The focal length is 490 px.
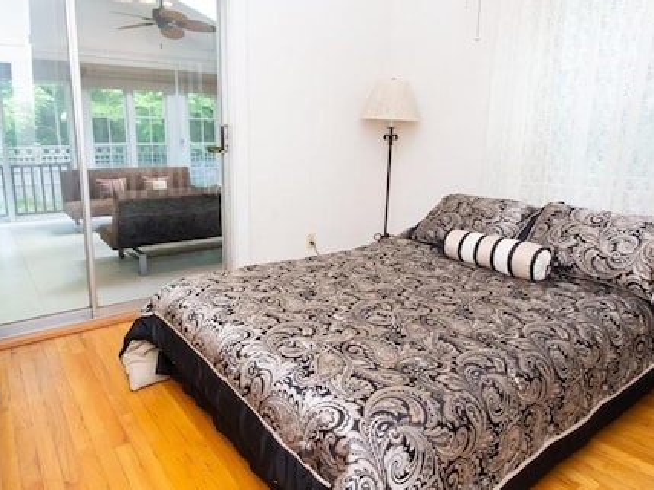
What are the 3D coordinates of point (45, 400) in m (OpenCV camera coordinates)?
(-1.29, 0.71, 2.19)

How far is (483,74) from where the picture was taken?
3.35 m

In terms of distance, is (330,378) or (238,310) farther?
(238,310)

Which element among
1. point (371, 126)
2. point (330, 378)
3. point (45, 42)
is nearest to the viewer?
point (330, 378)

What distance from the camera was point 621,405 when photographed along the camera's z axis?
6.88 feet

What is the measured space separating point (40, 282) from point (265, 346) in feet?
6.49

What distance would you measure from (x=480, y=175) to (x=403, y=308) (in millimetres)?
1834

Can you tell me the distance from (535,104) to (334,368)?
7.61 feet

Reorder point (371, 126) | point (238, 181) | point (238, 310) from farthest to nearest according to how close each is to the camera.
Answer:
point (371, 126) > point (238, 181) > point (238, 310)

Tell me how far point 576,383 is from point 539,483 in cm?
39

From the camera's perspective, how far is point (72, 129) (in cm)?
274

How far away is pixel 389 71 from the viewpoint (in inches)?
158

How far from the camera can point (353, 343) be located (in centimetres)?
164

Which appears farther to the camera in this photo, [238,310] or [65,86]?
[65,86]

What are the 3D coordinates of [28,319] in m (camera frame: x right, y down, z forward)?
(-1.77, 0.44, 2.81)

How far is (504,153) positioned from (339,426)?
8.09ft

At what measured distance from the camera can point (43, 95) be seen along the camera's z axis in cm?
261

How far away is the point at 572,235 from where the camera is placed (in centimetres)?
247

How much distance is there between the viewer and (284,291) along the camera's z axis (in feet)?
6.97

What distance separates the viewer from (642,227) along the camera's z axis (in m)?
2.34

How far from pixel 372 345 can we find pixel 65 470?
1233 millimetres

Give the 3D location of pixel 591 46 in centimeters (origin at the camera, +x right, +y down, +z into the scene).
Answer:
(147, -111, 275)

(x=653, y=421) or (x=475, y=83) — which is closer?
(x=653, y=421)
